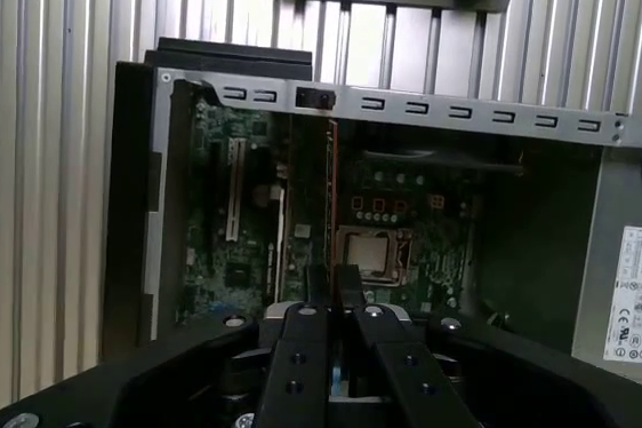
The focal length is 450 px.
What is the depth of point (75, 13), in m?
0.38
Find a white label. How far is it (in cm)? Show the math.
Pixel: (638, 295)
Endpoints: (631, 362), (641, 226)
Apparent span = √((641 − 631)² + (362 − 226)²) = 136 px
True span ≈ 7.9 cm
Distance from the camera = focal length × true span / apparent span = 450 × 7.9 / 136 = 26.1 cm
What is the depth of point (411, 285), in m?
0.40
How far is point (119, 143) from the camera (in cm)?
22.8
